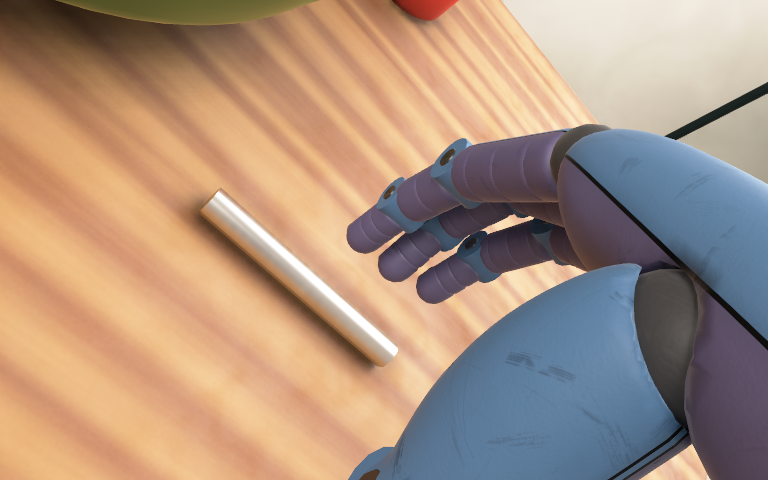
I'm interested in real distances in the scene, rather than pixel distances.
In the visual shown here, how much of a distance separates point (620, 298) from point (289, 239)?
0.296 metres

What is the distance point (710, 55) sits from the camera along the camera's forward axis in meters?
2.236

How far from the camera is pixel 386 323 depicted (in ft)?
1.294

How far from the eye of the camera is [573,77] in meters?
2.452

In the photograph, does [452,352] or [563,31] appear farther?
[563,31]

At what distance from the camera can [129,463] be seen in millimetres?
259

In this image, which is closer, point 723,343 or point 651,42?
point 723,343

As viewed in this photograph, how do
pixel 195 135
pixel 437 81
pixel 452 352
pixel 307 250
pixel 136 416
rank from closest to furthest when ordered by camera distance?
pixel 136 416 → pixel 195 135 → pixel 307 250 → pixel 452 352 → pixel 437 81

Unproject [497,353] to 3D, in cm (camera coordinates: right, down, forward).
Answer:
(1.7, 1.7, 9.0)

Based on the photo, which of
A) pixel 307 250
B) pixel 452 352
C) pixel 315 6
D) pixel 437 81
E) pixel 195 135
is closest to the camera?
pixel 195 135

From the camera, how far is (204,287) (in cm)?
31.5

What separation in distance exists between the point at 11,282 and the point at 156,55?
0.159 meters

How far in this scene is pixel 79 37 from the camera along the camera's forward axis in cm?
32.1

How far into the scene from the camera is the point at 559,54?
2407 millimetres

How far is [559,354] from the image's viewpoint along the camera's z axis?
0.275 feet

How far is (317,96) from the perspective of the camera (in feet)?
1.422

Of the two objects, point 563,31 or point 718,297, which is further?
point 563,31

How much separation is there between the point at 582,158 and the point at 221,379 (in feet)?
0.771

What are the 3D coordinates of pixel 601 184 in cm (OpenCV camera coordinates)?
(3.8, -1.0, 10.8)

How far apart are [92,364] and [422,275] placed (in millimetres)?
150

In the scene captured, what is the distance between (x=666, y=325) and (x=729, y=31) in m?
2.512

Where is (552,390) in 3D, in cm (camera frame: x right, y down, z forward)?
(2.3, 2.1, 8.3)

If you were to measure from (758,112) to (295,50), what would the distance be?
2.423 metres
